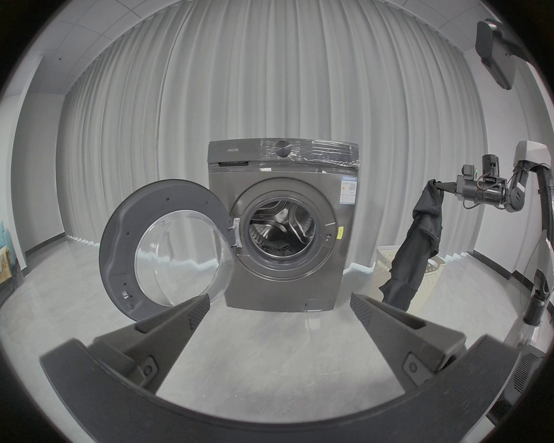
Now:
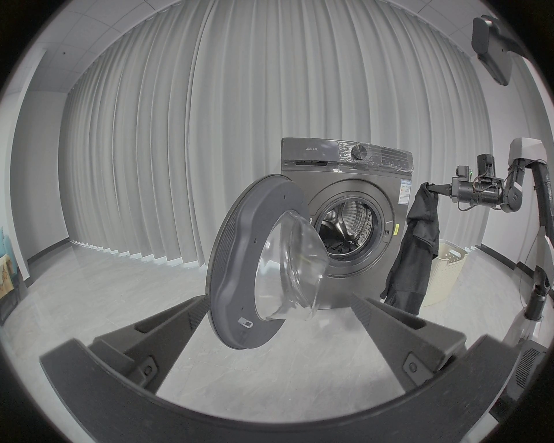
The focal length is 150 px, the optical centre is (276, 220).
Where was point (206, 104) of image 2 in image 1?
[172, 112]
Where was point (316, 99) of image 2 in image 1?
[274, 99]
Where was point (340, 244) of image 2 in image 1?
[286, 245]
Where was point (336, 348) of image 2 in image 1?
[267, 353]
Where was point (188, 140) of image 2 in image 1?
[157, 146]
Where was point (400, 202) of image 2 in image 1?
[342, 201]
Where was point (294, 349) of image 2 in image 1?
[226, 346]
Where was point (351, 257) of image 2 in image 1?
[292, 260]
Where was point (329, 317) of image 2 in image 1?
[272, 320]
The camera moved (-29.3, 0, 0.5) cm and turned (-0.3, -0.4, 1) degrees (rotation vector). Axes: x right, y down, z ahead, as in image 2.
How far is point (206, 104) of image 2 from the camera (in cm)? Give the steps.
Same point in image 1: (172, 112)
Lens distortion: too large to triangulate
Depth by eye: about 79.4 cm
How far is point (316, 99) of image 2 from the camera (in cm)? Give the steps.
Same point in image 1: (274, 99)
Lens distortion: too large to triangulate
Depth by eye: about 82.2 cm
